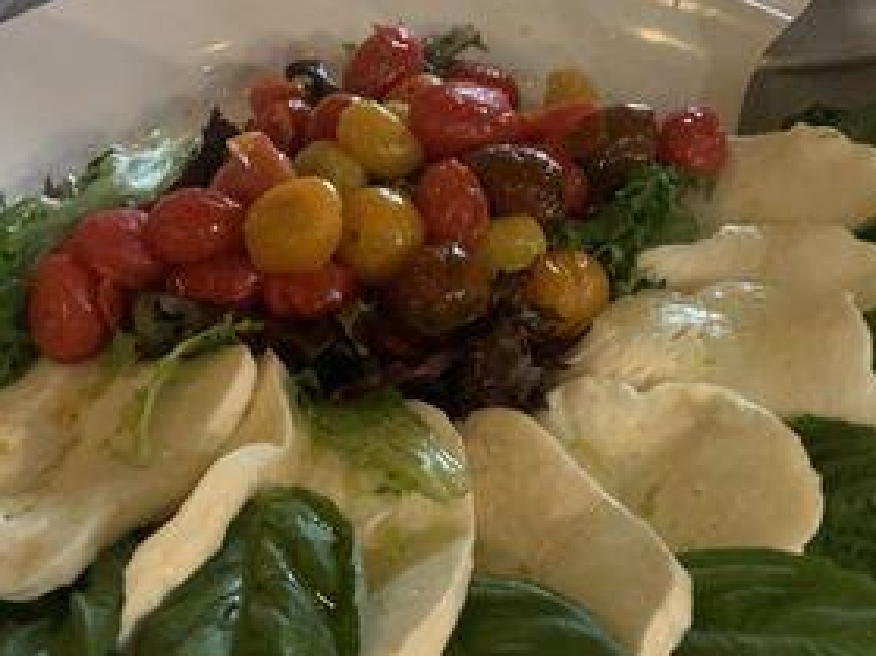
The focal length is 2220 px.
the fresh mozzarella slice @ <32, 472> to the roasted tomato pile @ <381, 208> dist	0.120m.
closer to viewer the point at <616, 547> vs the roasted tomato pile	The point at <616, 547>.
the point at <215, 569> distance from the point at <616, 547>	0.092m.
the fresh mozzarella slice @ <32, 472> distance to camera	0.543m.
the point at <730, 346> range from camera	0.570m.
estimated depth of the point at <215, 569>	0.502m.
